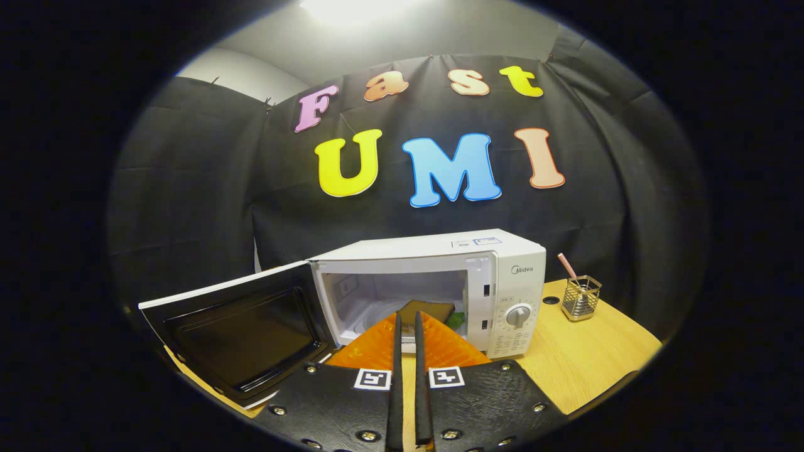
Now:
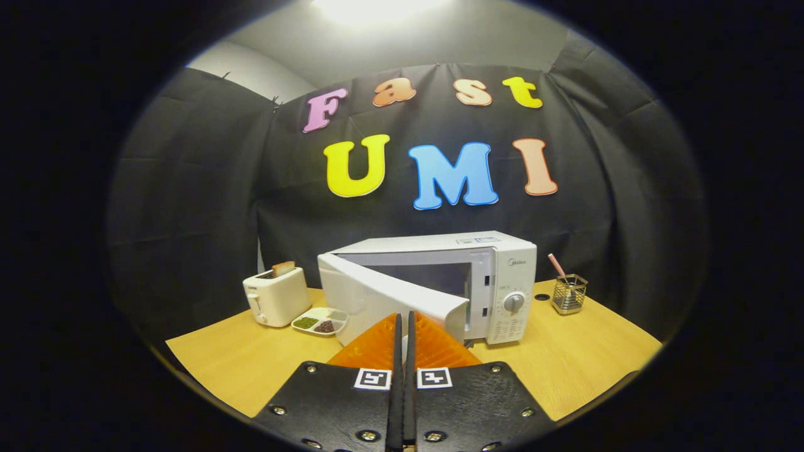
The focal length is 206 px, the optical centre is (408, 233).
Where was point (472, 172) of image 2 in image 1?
[472, 166]
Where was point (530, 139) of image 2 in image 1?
[532, 129]
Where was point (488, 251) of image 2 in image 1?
[487, 256]
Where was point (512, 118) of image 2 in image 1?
[512, 108]
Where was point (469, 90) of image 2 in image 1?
[465, 80]
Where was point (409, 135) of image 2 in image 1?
[403, 129]
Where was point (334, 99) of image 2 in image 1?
[325, 96]
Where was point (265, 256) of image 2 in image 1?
[262, 260]
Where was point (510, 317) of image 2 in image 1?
[513, 331]
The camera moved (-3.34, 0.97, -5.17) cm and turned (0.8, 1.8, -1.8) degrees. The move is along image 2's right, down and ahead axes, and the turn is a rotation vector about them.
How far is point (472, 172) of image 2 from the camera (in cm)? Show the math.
In image 1: (472, 166)
Lens distortion: too large to triangulate
Depth ≈ 72.6 cm
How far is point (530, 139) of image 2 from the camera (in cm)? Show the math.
In image 1: (532, 129)
Lens distortion: too large to triangulate
Depth ≈ 66.7 cm
